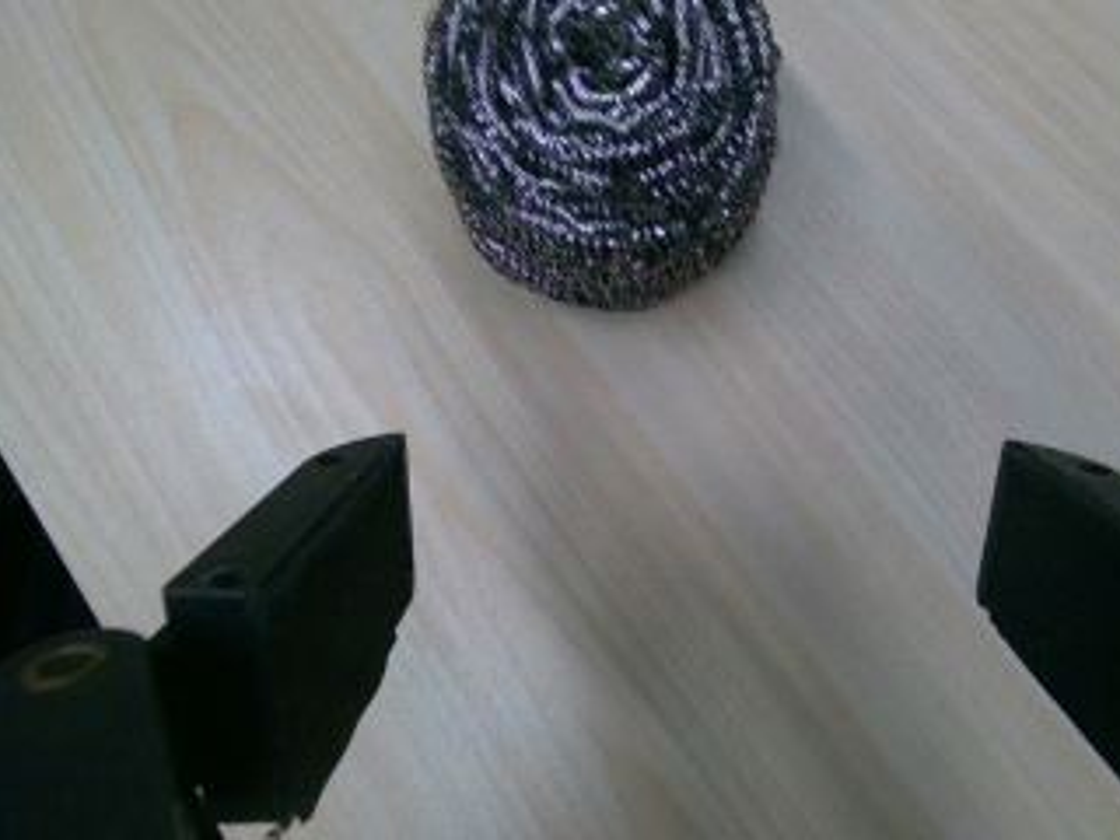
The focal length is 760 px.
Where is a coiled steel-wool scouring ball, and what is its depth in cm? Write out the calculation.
Location: (600, 96)
Opposite edges: (439, 154), (771, 154)
Apparent size = 771 - 439 = 332 px
True size: about 5.2 cm
Depth = focal length * true size / apparent size = 760 * 5.2 / 332 = 11.9 cm
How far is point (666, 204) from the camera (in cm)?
11.5
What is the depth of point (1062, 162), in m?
0.144
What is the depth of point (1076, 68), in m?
0.147
